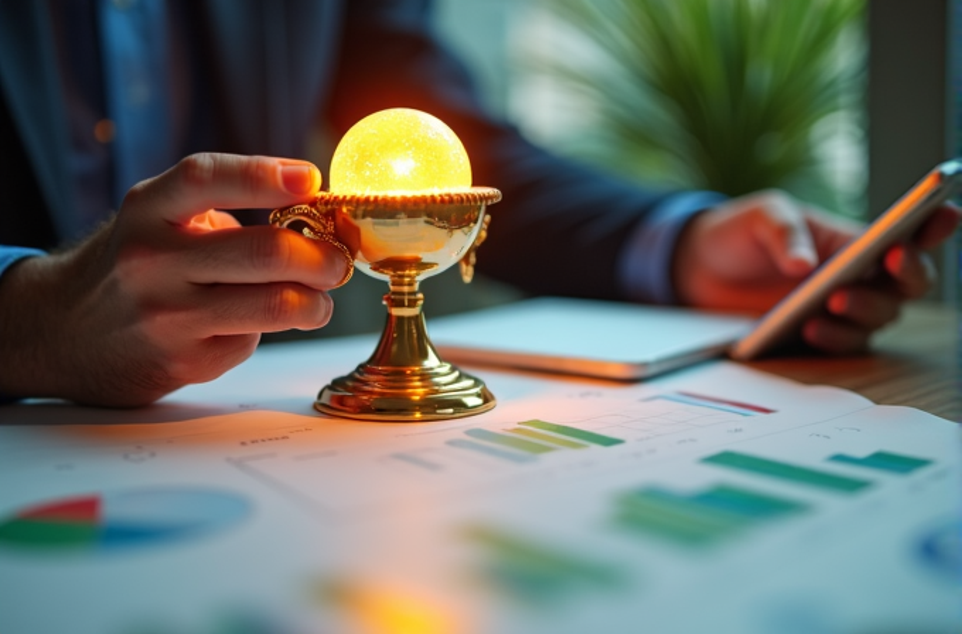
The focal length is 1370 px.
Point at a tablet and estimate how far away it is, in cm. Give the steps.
Location: (587, 337)
Endpoints: (429, 334), (740, 337)
Apparent span = sqrt((740 - 429)**2 + (337 - 334)**2) = 311 px
Actual span ~ 19.1 cm
Distance from the camera = focal length * actual span / apparent span = 1370 * 19.1 / 311 = 84.1 cm
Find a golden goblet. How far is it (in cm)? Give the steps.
Location: (401, 261)
Endpoints: (392, 111), (409, 419)
Apparent span = sqrt((409 - 392)**2 + (419 - 111)**2) = 308 px
Actual span ~ 14.9 cm
Distance from the camera = focal length * actual span / apparent span = 1370 * 14.9 / 308 = 66.3 cm
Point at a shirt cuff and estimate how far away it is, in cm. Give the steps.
Location: (658, 246)
Endpoints: (628, 297), (692, 191)
Apparent span = sqrt((692 - 628)**2 + (297 - 191)**2) = 124 px
Actual span ~ 9.1 cm
Distance from the camera = focal length * actual span / apparent span = 1370 * 9.1 / 124 = 100.5 cm
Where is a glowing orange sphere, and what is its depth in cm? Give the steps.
Location: (399, 156)
Endpoints: (333, 159), (467, 154)
Apparent span = sqrt((467 - 333)**2 + (159 - 154)**2) = 134 px
Actual span ~ 6.4 cm
Distance from the camera = focal length * actual span / apparent span = 1370 * 6.4 / 134 = 65.4 cm
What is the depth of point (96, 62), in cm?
97.0
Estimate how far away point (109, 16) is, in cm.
95.4
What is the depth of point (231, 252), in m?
0.63
